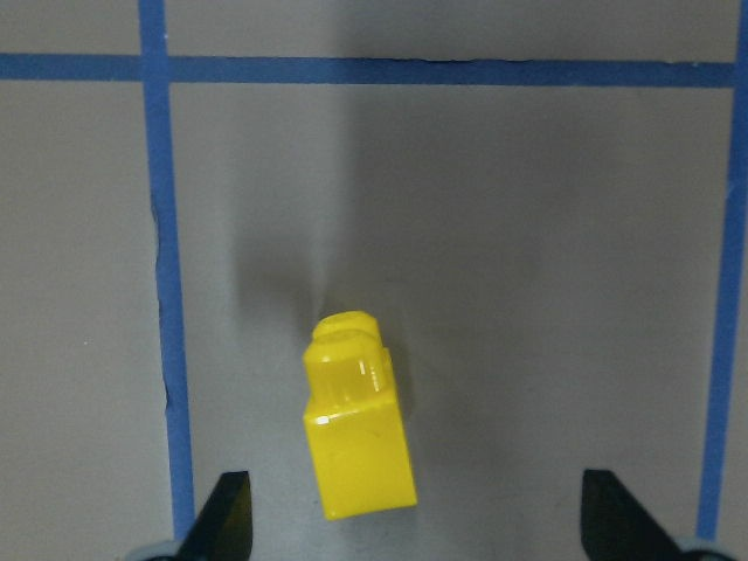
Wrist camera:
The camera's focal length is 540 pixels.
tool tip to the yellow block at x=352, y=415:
2.9 centimetres.
